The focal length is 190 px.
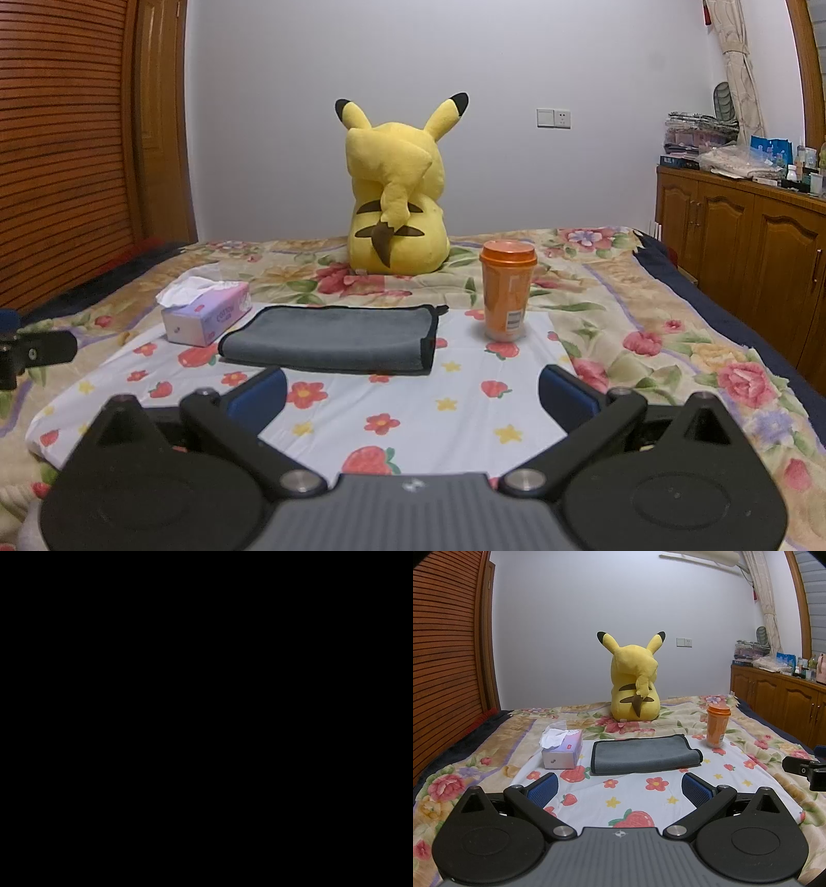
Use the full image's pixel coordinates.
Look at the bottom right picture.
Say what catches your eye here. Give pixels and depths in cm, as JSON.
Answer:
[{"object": "grey towel", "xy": [641, 755], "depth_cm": 53.2}, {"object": "yellow Pikachu plush", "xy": [635, 683], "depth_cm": 83.8}, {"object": "white flower-and-strawberry sheet", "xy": [640, 797], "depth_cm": 39.2}, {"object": "tissue box", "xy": [563, 749], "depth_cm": 48.4}, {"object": "orange lidded cup", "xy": [718, 725], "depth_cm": 55.3}]

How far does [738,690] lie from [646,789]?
1.894 metres

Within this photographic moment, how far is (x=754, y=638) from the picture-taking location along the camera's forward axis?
166.9cm

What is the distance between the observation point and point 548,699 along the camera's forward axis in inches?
71.61

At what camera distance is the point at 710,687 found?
6.271 feet

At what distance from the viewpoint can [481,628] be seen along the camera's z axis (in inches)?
26.92

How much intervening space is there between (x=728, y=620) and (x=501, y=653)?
2445mm

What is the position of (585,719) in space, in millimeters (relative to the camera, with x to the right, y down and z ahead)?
(-187, -56, 963)

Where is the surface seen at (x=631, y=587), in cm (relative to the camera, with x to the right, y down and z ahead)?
(9.6, -136.8, 147.7)

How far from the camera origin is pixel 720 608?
156.4cm

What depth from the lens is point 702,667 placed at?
182.2 cm

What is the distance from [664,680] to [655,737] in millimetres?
1356

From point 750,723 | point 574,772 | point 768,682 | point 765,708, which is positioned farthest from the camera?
point 765,708

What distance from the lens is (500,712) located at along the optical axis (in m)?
0.913

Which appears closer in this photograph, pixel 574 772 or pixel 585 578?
pixel 574 772

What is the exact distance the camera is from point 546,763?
1.605 ft

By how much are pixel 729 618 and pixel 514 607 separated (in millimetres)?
2259
